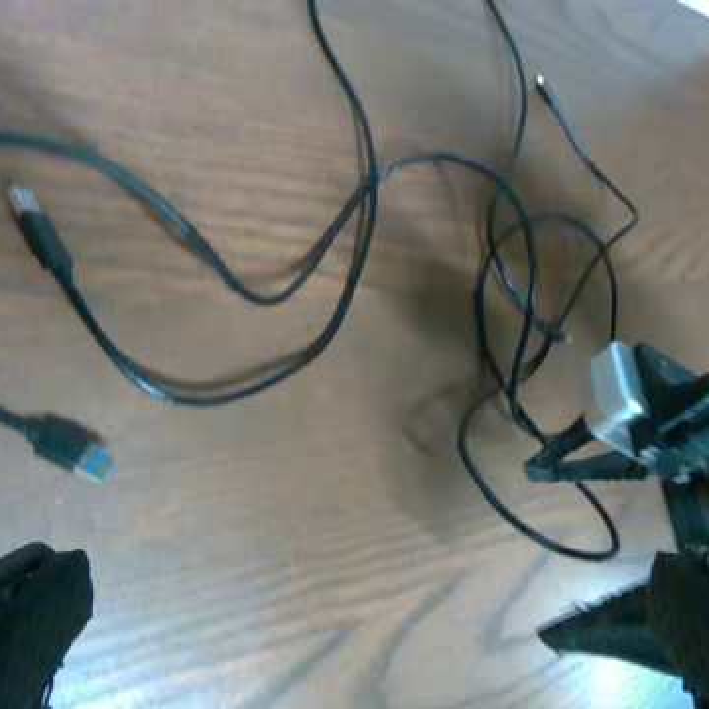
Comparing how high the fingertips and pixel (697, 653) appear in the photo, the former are higher.
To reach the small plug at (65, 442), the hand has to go left.
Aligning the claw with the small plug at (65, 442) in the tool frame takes 5.1 in left and 3.1 in down.
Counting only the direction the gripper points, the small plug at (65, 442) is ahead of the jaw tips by 6.1 in.
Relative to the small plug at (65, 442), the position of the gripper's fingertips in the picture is lower.
